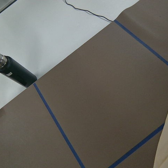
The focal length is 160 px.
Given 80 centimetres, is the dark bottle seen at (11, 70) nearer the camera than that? yep
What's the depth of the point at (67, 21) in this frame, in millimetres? The depth is 854 millimetres.
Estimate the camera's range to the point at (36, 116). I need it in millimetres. I'd estimate 582 millimetres.
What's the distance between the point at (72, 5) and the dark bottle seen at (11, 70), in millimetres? Looks like 513 millimetres.
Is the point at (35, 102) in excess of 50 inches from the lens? nope
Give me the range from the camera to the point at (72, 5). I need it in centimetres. Roughly 88.9 centimetres from the viewpoint.
